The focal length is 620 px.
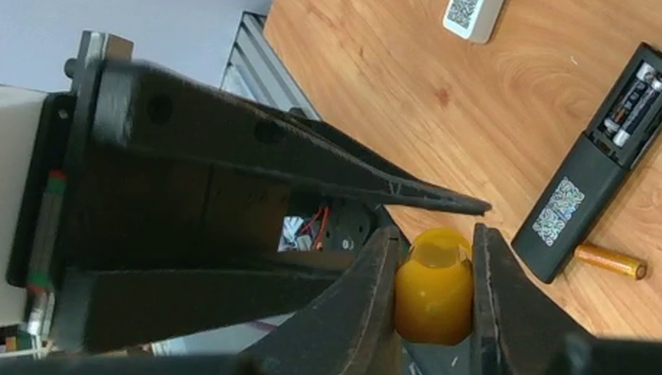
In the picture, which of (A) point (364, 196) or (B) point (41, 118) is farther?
(A) point (364, 196)

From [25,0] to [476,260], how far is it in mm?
730

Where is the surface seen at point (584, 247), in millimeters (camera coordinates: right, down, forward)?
(151, 36, 351)

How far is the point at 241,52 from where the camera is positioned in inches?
32.38

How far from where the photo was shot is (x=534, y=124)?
39.6 centimetres

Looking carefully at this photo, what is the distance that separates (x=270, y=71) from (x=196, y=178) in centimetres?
57.1

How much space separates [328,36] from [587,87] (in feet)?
1.094

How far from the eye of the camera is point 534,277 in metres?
0.389

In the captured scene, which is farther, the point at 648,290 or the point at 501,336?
the point at 648,290

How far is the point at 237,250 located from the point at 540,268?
0.228m

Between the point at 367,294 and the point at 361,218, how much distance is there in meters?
0.303

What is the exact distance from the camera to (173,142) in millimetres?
165

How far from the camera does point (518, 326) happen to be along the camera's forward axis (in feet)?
0.267

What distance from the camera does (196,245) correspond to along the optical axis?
19.6 centimetres

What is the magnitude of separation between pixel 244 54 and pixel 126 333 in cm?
68.4

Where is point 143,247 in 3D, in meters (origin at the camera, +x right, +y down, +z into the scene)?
(-0.050, 0.016, 0.180)

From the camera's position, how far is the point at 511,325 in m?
0.082

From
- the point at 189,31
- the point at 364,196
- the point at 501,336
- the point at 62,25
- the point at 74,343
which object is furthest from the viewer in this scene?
the point at 189,31

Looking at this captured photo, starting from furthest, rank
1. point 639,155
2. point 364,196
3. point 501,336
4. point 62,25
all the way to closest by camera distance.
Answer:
point 62,25
point 639,155
point 364,196
point 501,336

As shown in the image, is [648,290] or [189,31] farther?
[189,31]

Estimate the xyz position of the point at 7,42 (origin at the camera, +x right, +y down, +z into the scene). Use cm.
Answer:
(-34.9, -16.1, 73.7)

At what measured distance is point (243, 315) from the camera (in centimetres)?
18.6

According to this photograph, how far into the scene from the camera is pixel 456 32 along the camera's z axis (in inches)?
17.15
